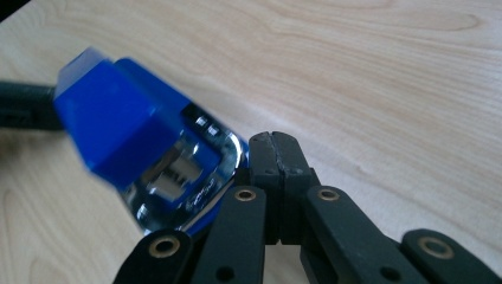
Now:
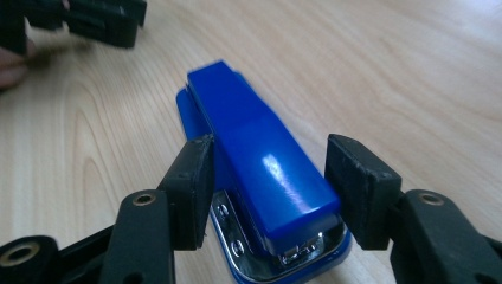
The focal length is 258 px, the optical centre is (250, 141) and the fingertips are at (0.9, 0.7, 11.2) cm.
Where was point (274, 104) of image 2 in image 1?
[173, 73]
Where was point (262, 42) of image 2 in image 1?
[155, 21]
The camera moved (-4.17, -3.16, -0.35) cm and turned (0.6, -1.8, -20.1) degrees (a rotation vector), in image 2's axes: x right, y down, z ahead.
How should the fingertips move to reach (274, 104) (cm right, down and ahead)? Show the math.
Same point in image 1: (173, 73)
Lens distortion: small
Corrected for the turn = (173, 73) rotated by (-0.6, 1.8, 20.1) degrees = (209, 56)
Shift in x = 209 - 274 = -65 px
Pixels from centre = 209 - 250 = -41 px
Depth = (focal length · move right - pixels from centre · move ahead) / shift = (258 · (-4.17) - (-41) · (-0.35)) / (-65) = (-1075.86 - 14.35) / (-65) = -1090.21 / (-65) = 16.8 cm
Right of the camera = (x - centre x) · depth / focal length = (274 - 250) · 16.8 / 258 = 1.6 cm
Down from the camera = (y - centre y) · depth / focal length = (104 - 141) · 16.8 / 258 = -2.4 cm
Offset = (right, down, depth) - fingertips = (1.6, -2.4, 16.8) - (0.9, 0.7, 11.2) = (0.7, -3.1, 5.6) cm
Would closing now pinch that exact spot? no
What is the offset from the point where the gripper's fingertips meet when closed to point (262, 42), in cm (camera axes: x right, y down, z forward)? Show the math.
Same point in image 1: (155, 21)
Lens distortion: small
Corrected for the turn = (155, 21) rotated by (-0.6, 1.8, 20.1) degrees = (210, 2)
Shift in x = 210 - 262 = -52 px
Pixels from centre = 210 - 250 = -40 px
Depth = (focal length · move right - pixels from centre · move ahead) / shift = (258 · (-4.17) - (-40) · (-0.35)) / (-52) = (-1075.86 - 14) / (-52) = -1089.86 / (-52) = 21.0 cm
Right of the camera = (x - centre x) · depth / focal length = (262 - 250) · 21.0 / 258 = 1.0 cm
Down from the camera = (y - centre y) · depth / focal length = (42 - 141) · 21.0 / 258 = -8.1 cm
Offset = (right, down, depth) - fingertips = (1.0, -8.1, 21.0) - (0.9, 0.7, 11.2) = (0.1, -8.8, 9.8) cm
Would closing now pinch that exact spot? no
